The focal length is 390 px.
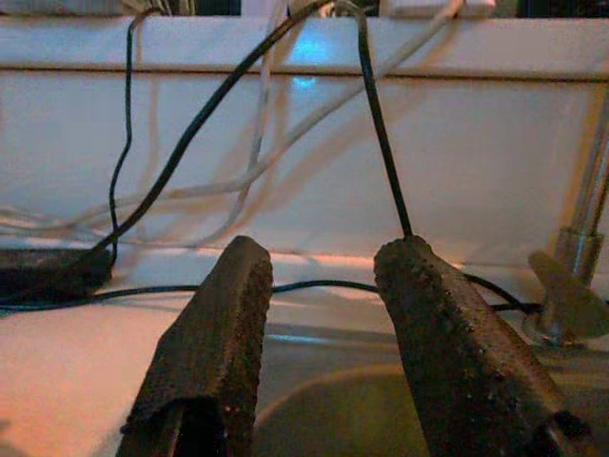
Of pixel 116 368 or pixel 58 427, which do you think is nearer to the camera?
pixel 58 427

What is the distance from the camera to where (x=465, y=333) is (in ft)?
0.215

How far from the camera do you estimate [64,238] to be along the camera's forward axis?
14.56 inches

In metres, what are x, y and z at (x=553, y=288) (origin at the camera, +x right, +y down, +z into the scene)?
(0.169, 0.044, 0.260)

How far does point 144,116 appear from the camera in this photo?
325 mm

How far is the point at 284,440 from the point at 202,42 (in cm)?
28.8

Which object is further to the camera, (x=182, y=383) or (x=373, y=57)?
(x=373, y=57)

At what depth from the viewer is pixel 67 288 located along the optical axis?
1.108 ft

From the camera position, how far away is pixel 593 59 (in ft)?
0.890

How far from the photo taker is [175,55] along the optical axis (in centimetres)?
30.1

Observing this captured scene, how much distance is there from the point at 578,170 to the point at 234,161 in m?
0.273

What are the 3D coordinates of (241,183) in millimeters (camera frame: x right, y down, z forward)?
(-52, -33, 313)

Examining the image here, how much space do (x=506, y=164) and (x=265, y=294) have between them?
281 mm

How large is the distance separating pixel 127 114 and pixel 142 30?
67mm

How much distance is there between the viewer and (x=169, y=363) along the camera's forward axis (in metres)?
0.063

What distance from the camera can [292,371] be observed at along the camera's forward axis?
0.269 metres

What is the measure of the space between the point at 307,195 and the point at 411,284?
0.841ft

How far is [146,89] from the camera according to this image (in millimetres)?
319

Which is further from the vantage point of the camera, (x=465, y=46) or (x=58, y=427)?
(x=465, y=46)

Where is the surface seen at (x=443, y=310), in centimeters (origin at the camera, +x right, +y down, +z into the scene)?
(2.6, 1.6, 7.1)

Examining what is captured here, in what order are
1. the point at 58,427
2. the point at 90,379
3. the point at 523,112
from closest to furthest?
the point at 58,427
the point at 90,379
the point at 523,112

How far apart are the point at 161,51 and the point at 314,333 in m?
0.253

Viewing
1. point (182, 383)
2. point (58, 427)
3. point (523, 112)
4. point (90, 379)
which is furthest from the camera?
point (523, 112)
